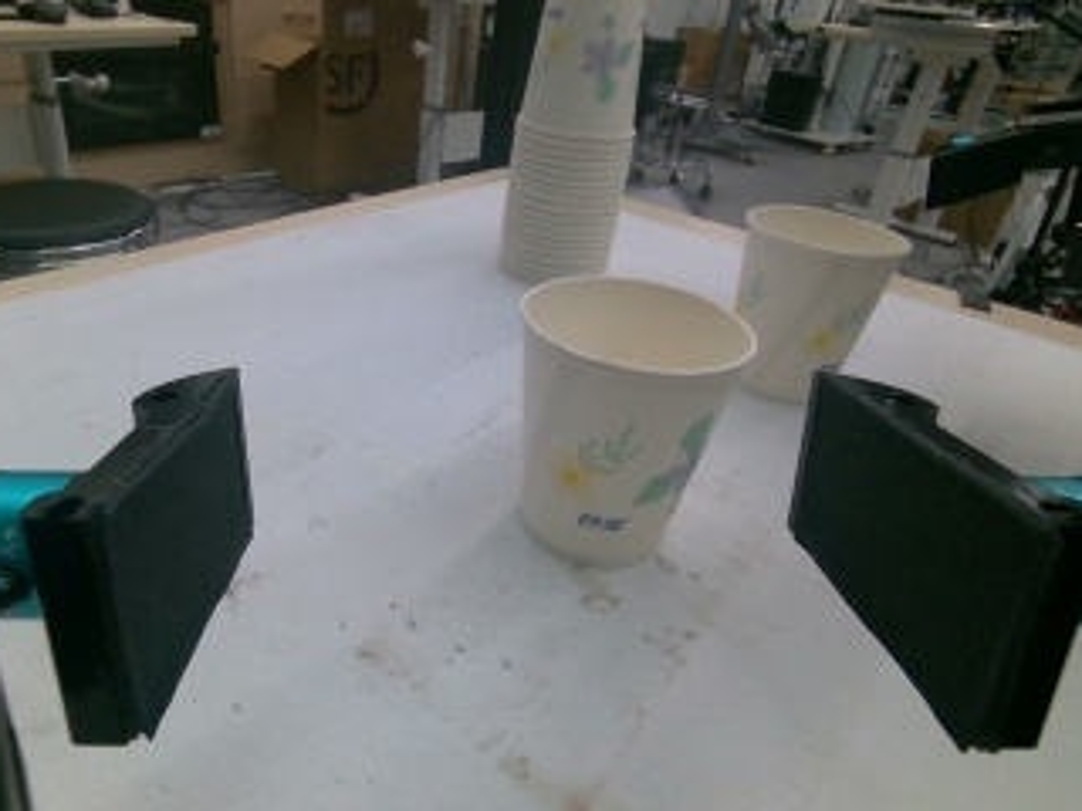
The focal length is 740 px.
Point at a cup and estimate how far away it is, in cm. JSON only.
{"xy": [633, 332], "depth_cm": 25.8}
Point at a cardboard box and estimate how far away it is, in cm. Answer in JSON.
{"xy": [349, 72], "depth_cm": 243.5}
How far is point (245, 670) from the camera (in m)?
0.202
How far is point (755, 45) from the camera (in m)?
3.874
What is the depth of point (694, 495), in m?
0.290
